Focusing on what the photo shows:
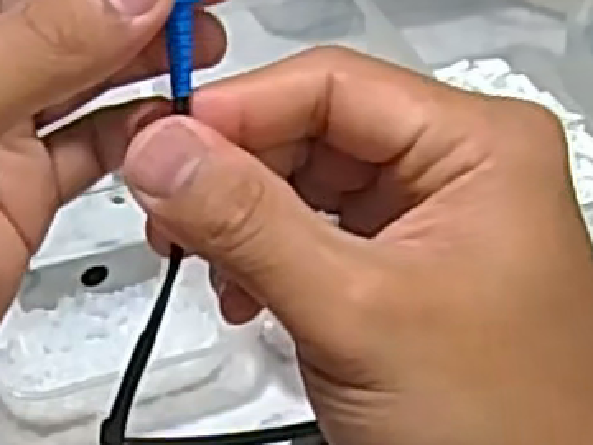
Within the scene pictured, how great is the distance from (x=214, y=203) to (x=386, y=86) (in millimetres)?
46

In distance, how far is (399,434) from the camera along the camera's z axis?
234mm

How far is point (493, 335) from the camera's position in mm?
236

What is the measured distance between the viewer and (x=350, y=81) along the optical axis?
10.01 inches

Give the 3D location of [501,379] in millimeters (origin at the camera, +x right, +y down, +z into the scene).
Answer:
(39, 30, 236)

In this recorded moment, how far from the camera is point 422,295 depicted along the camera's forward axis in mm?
234

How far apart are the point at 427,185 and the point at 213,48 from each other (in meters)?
0.06

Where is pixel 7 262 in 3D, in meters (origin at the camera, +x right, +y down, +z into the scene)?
(-0.069, 0.010, 0.278)

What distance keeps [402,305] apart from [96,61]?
7.7 cm

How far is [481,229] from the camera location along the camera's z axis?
246 mm

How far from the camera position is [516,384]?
0.777 feet

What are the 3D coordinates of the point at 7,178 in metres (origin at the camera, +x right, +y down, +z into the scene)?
(-0.069, -0.010, 0.279)

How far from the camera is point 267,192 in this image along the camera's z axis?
241 mm

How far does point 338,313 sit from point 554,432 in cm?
4.8

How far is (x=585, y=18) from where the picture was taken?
627 millimetres

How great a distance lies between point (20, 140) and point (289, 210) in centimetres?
8.1

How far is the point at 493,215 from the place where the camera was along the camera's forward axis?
0.812 ft
